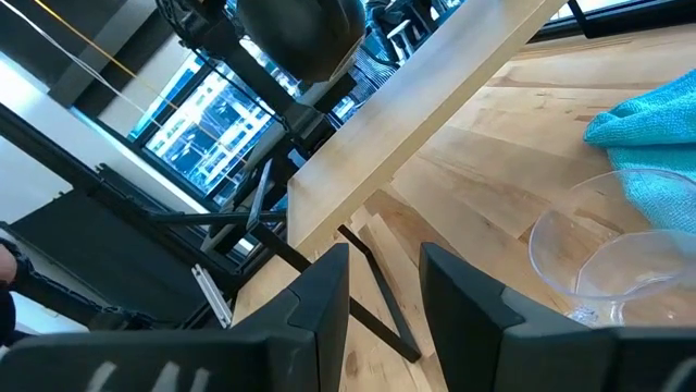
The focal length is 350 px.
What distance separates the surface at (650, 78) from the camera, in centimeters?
32.2 cm.
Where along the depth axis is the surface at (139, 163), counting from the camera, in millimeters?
3268 mm.
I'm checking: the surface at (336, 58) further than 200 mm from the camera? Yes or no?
Yes.
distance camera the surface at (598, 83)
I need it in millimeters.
373 mm.
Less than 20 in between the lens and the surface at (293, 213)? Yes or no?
Yes.
